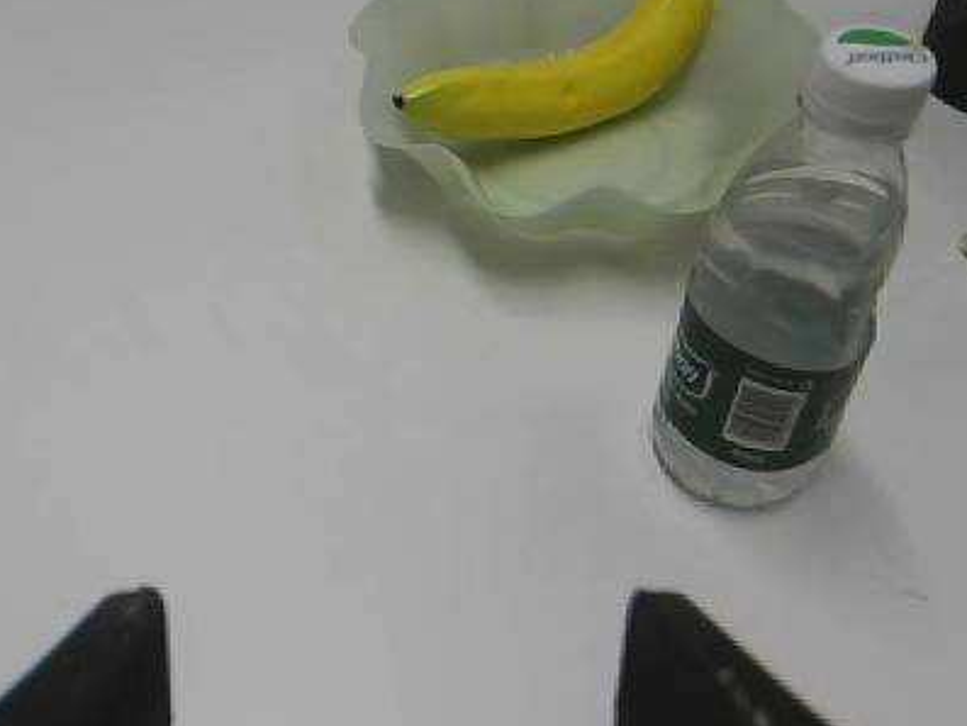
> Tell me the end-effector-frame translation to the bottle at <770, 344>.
Right: 4.7 in, down: 2.2 in, forward: 9.5 in
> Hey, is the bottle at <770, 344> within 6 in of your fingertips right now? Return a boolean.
False
